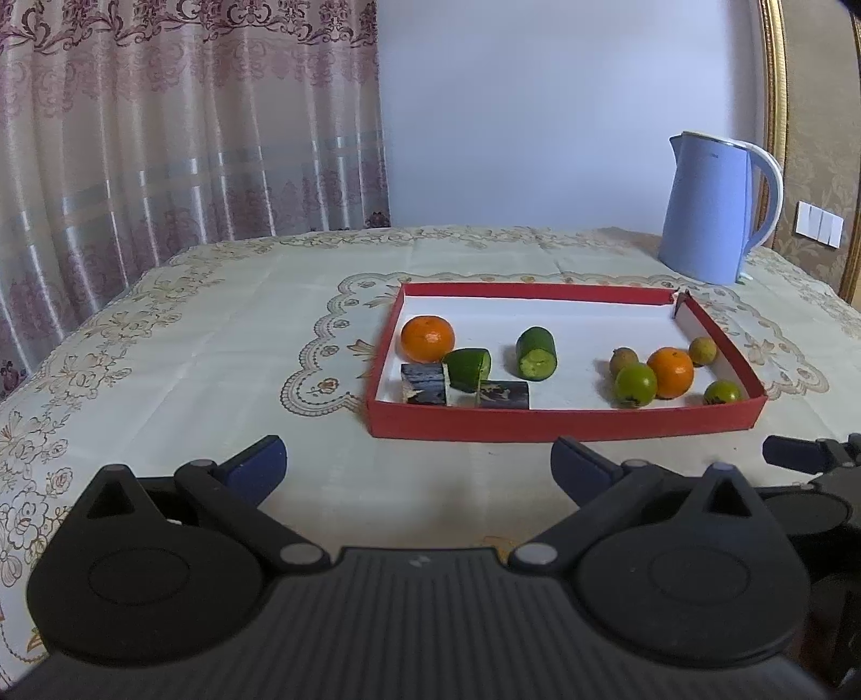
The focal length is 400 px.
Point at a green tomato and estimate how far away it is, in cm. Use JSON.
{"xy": [635, 385], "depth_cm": 26.5}
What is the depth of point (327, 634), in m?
0.042
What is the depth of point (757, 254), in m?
0.637
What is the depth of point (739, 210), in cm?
43.9
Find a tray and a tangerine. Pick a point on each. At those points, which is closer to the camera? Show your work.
Tray: at (590, 319), depth ≈ 39.2 cm
Tangerine: at (425, 336), depth ≈ 32.6 cm
Depths: 32.6 < 39.2
Closer: tangerine
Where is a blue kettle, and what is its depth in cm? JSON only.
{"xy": [706, 242], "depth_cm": 47.7}
